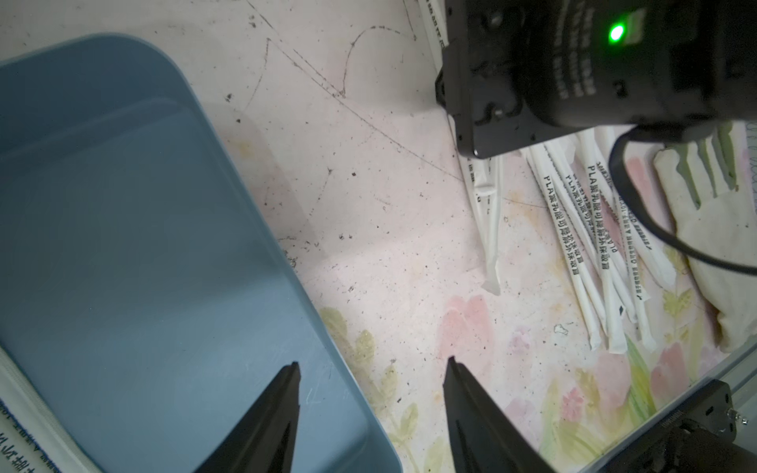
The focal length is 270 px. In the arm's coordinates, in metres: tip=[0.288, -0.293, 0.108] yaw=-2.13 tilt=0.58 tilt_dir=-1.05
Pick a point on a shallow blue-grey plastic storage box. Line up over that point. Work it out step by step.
Shallow blue-grey plastic storage box: pixel (159, 312)
Spot straight below the gripper: (336, 315)
Gap right in the picture ≈ -0.100 m
Gap up in the picture ≈ 0.011 m
Picture right, in the arm's axes = (cos(yaw), sin(yaw)) = (cos(-2.13), sin(-2.13)) = (-0.531, -0.848)
Picture up, in the arm's axes = (-sin(yaw), cos(yaw)) = (0.848, -0.531)
Move = gap right · picture right + gap up · picture up = -0.100 · (-0.531, -0.848) + 0.011 · (0.848, -0.531) = (0.062, 0.079) m
Target = tip + move = (0.288, -0.293) + (0.062, 0.079) = (0.350, -0.214) m
Distance to move = √(0.062² + 0.079²) = 0.100 m
Lined up already (within 0.02 m)? 0.100 ≥ 0.02, so no
